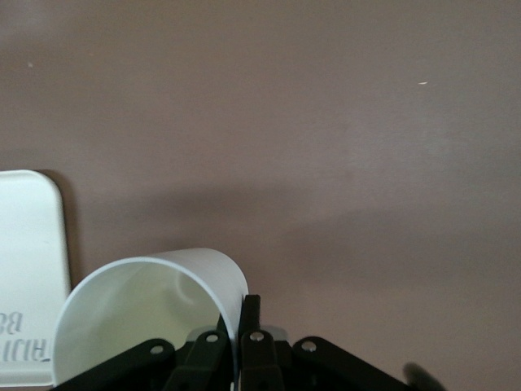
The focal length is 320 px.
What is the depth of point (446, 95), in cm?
28.7
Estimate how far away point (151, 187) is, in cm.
31.3
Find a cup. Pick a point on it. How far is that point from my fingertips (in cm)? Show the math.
Where the fingertips would meet: at (241, 311), depth ≈ 16.4 cm
Cup: at (165, 295), depth ≈ 20.4 cm
Ahead = object depth - fingertip depth = 20.4 - 16.4 = 4.0 cm
Right of the fingertips ≈ -5.2 cm
Down from the fingertips ≈ 0.4 cm
Total distance = √(ahead² + right² + down²) = √(4.0² + (-5.2)² + 0.4²) = 6.6 cm
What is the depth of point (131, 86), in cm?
30.8
